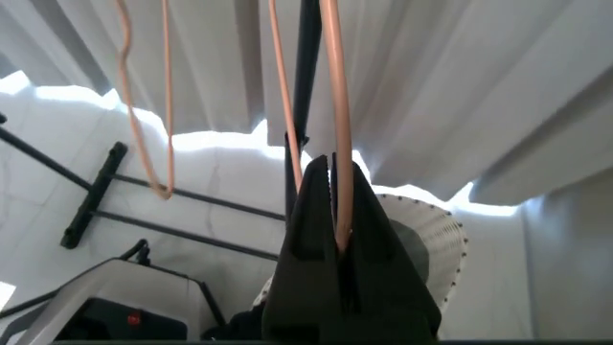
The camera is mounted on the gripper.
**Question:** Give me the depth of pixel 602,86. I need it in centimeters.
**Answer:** Roughly 63.7 cm.

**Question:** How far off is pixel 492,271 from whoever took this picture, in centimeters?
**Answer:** Roughly 113.0 cm.

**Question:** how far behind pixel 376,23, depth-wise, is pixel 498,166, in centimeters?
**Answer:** Roughly 35.0 cm.

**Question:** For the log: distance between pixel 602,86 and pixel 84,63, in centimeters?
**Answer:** Roughly 146.8 cm.

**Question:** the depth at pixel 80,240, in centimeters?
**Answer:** Roughly 103.6 cm.

